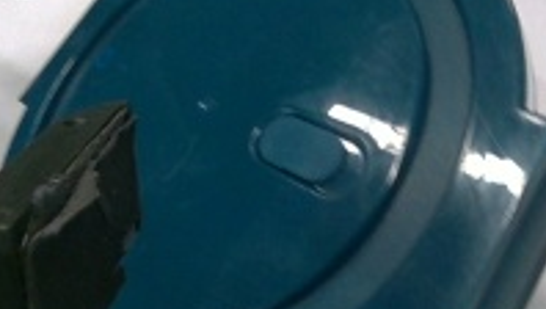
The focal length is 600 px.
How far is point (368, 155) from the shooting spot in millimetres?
120

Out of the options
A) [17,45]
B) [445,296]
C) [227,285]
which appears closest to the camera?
[445,296]

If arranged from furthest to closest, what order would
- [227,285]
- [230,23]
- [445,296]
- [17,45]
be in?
[17,45] > [230,23] > [227,285] > [445,296]

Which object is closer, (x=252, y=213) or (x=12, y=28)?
(x=252, y=213)

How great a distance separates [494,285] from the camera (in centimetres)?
10.3

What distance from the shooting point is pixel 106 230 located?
0.083 meters

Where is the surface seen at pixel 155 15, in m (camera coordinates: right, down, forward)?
(-0.034, -0.041, 0.175)

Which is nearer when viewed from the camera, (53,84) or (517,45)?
(517,45)

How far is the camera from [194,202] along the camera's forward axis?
0.138m

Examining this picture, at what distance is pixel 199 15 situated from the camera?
0.165 meters

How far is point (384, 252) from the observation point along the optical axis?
111mm

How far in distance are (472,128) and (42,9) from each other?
0.974 ft

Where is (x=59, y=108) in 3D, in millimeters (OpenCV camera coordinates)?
(-62, -14, 179)

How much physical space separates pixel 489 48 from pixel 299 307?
2.48 inches

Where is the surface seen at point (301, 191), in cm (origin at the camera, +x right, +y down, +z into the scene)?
(0.6, 0.7, 12.4)

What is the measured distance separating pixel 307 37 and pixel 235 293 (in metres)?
0.061

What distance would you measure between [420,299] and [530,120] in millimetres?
38

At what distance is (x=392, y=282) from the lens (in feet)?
0.355

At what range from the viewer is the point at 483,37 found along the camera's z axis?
118 mm

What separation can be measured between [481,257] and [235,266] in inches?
1.91

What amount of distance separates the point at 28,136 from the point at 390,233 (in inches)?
4.59

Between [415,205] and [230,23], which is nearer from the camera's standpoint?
[415,205]

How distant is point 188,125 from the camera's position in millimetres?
149
